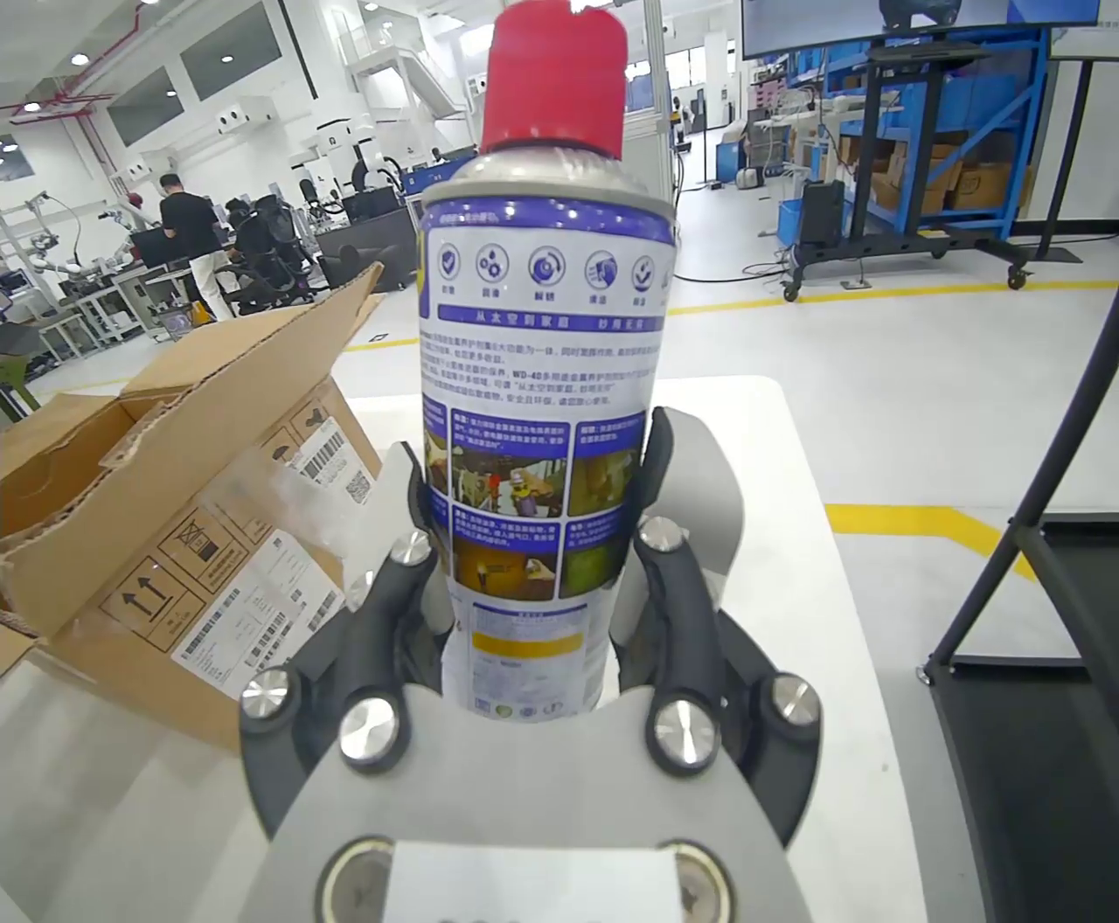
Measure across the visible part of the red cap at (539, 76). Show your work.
Real size: about 2.9 cm
Opposite edges: (487, 74), (625, 81)
Apparent size = sqrt((625 - 487)^2 + (81 - 74)^2) = 138 px
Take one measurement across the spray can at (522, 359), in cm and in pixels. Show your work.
Real size: about 5.2 cm
Opposite edges: (421, 358), (655, 362)
Apparent size = sqrt((655 - 421)^2 + (362 - 358)^2) = 234 px
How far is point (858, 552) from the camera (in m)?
0.944
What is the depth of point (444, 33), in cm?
456.7
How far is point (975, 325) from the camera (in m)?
1.495
